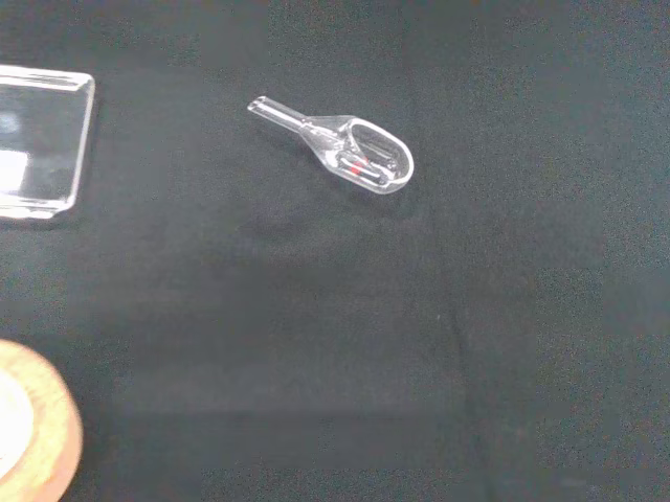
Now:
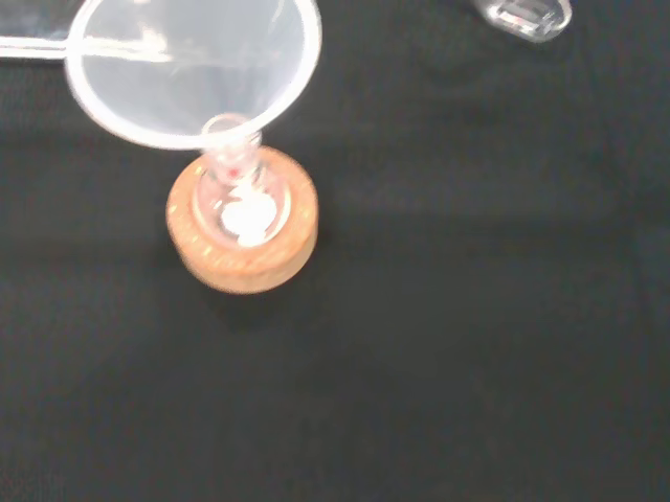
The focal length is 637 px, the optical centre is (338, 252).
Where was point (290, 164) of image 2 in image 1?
[40, 366]
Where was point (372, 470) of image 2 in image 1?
out of view
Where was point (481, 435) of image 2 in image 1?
out of view
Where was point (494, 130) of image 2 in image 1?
[326, 300]
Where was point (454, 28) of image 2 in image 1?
[286, 174]
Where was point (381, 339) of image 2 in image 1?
out of view
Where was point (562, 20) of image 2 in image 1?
[404, 174]
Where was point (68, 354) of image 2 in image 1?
out of view
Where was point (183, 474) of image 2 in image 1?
out of view
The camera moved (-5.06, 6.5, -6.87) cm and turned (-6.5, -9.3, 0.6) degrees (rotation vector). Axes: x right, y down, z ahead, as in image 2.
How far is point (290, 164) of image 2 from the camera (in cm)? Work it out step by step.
Same point in image 1: (40, 366)
Lens distortion: small
Corrected for the turn = (40, 366) rotated by (6.5, 9.3, -0.6) degrees = (162, 290)
Parallax in x = 162 - 290 = -128 px
Pixels from centre = 162 - 338 = -176 px
Depth = (focal length * move right - pixels from centre * move ahead) / parallax = (637 * (-5.06) - (-176) * (-6.87)) / (-128) = (-3223.22 - 1209.12) / (-128) = -4432.34 / (-128) = 34.6 cm
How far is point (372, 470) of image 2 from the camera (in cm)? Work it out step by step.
Same point in image 1: out of view, so can't triangulate
Depth by eye: about 31.8 cm
